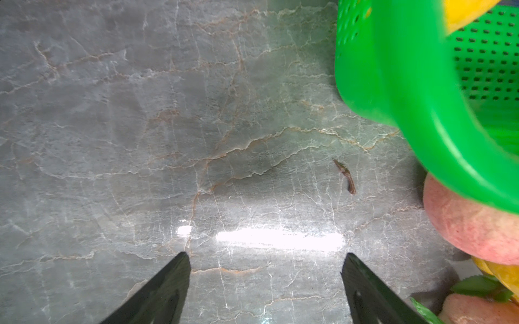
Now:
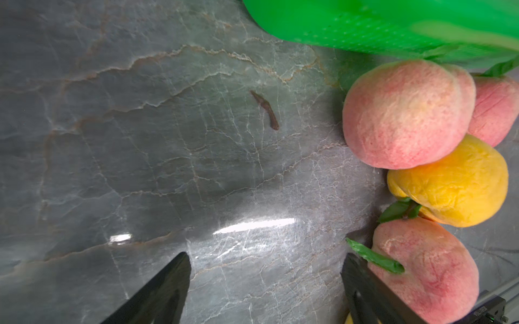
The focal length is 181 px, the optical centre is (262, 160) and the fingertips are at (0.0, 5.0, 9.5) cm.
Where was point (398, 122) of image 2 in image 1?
[495, 225]
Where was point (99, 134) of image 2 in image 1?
[223, 194]
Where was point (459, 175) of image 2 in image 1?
out of view
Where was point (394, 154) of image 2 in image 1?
[485, 250]
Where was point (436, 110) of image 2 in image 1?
out of view
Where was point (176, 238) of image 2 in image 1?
[262, 272]
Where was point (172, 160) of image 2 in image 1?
[266, 214]
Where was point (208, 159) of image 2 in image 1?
[292, 215]
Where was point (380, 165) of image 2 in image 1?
[465, 251]
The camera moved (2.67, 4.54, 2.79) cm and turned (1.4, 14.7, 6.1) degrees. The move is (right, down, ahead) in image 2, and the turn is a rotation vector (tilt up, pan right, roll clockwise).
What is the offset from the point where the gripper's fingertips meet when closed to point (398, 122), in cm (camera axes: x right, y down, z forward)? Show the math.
Same point in image 1: (495, 225)
Lens distortion: small, but non-square pixels can throw off triangulation
Depth by eye ≈ 10.9 cm
Right of the camera = (x − centre x) × depth ÷ focal length = (398 − 262) × 10.9 ÷ 181 = 8.2 cm
Down from the camera = (y − centre y) × depth ÷ focal length = (122 − 160) × 10.9 ÷ 181 = -2.3 cm
Offset = (right, down, depth) − fingertips = (8.2, -2.3, 10.9) − (0.0, 5.0, 9.5) = (8.2, -7.3, 1.4) cm
Between the fingers? no
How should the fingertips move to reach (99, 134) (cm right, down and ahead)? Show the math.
Same point in image 1: (223, 194)
Lens distortion: small
Without the rotation = (223, 194) rotated by (-1.4, -14.7, -6.1) degrees = (175, 209)
Parallax in x = 175 − 99 = 76 px
Pixels from centre = 175 − 262 = -87 px
Depth = (focal length × move right − pixels from centre × move ahead) ÷ parallax = (181 × 2.67 − (-87) × 2.79) ÷ 76 = (483.27 − (-242.73)) ÷ 76 = 726 ÷ 76 = 9.6 cm
Right of the camera = (x − centre x) × depth ÷ focal length = (99 − 262) × 9.6 ÷ 181 = -8.6 cm
Down from the camera = (y − centre y) × depth ÷ focal length = (134 − 160) × 9.6 ÷ 181 = -1.4 cm
Offset = (right, down, depth) − fingertips = (-8.6, -1.4, 9.6) − (0.0, 5.0, 9.5) = (-8.6, -6.4, 0.1) cm
Between the fingers? no
